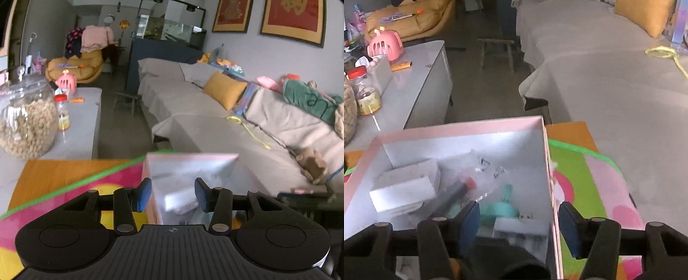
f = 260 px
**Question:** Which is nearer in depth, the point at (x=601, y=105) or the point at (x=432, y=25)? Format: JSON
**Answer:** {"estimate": "point at (x=601, y=105)"}

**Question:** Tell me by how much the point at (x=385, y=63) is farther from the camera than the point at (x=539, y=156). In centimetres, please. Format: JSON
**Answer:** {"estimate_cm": 58.7}

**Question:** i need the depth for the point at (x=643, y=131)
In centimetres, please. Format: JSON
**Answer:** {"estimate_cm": 45.1}

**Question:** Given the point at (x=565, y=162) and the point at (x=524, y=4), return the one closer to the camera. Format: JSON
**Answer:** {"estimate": "point at (x=565, y=162)"}

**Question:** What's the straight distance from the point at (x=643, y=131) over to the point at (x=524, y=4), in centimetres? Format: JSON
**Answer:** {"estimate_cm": 147.3}

